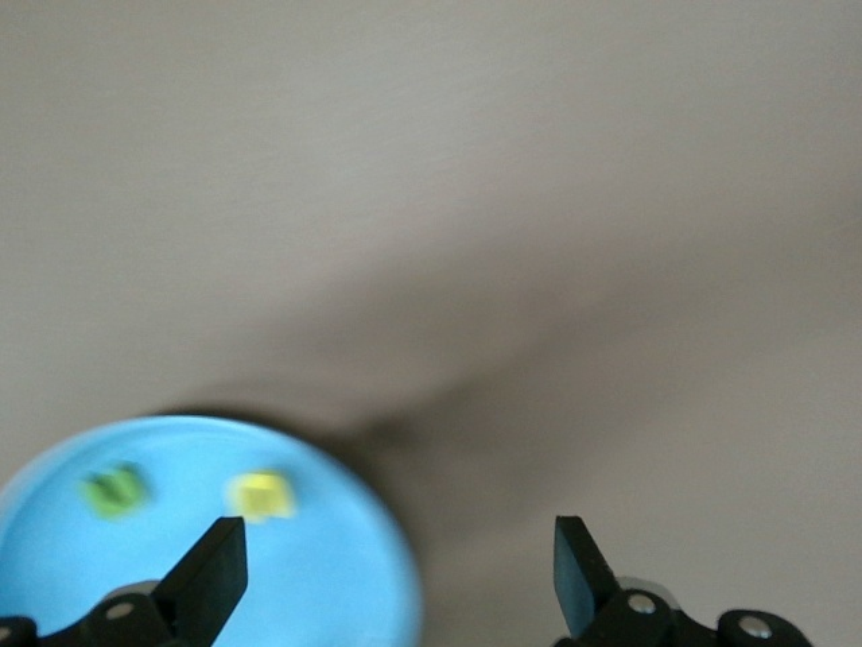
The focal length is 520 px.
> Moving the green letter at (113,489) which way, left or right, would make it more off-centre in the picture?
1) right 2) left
2
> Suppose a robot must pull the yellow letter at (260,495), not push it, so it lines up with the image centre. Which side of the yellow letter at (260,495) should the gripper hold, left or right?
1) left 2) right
2
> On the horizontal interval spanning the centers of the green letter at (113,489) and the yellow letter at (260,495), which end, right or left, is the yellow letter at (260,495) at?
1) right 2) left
1
